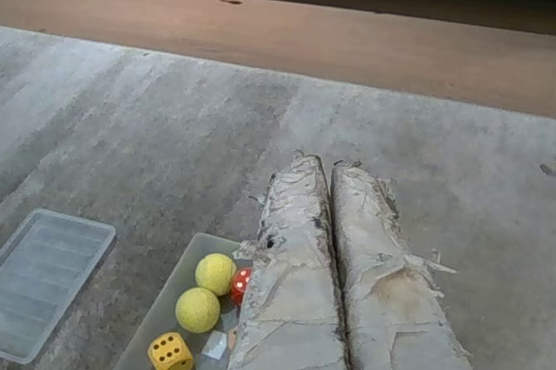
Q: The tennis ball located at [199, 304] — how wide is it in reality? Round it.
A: That'd be about 6 cm.
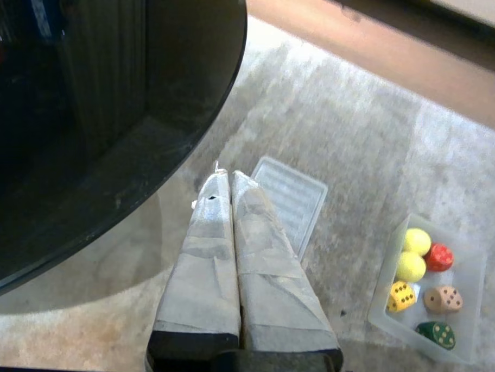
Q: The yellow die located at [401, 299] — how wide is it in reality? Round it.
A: That'd be about 5 cm.
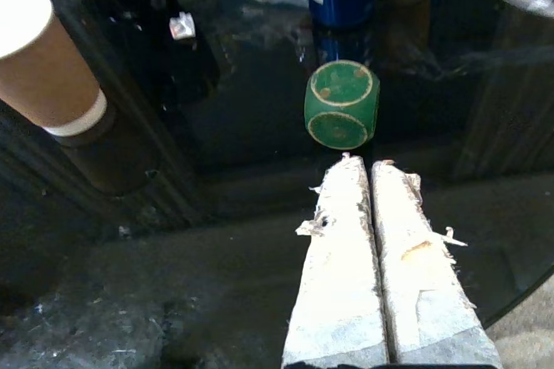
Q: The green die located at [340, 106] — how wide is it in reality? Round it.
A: That'd be about 5 cm.
